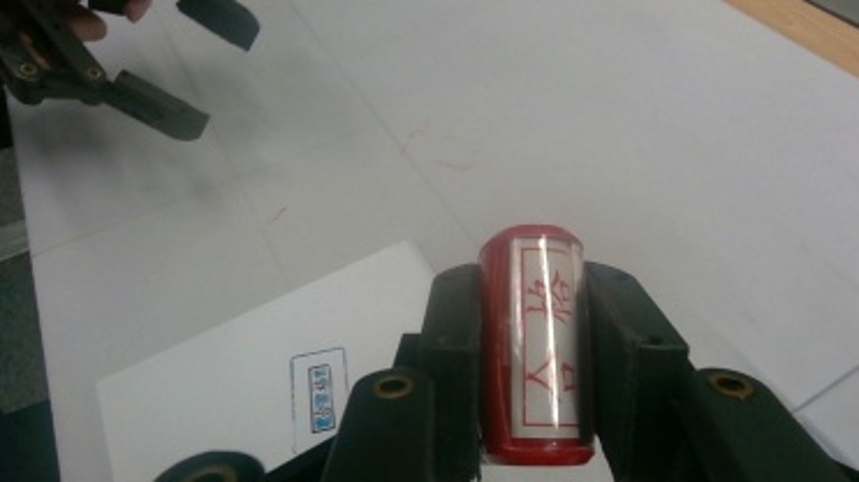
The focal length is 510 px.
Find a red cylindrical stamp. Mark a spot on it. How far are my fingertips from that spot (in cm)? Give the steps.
Where the fingertips would meet: pixel (525, 306), depth ≈ 11.2 cm
Red cylindrical stamp: pixel (536, 420), depth ≈ 8.2 cm
Forward = object depth - fingertip depth = 8.2 - 11.2 = -3.0 cm
Right of the fingertips ≈ -0.1 cm
Down from the fingertips ≈ 1.7 cm
Straight-line distance = sqrt(forward^2 + right^2 + down^2) = sqrt((-3.0)^2 + (-0.1)^2 + 1.7^2) = 3.4 cm
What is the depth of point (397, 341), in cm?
22.7
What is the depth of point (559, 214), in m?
0.273
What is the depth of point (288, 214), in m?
0.273
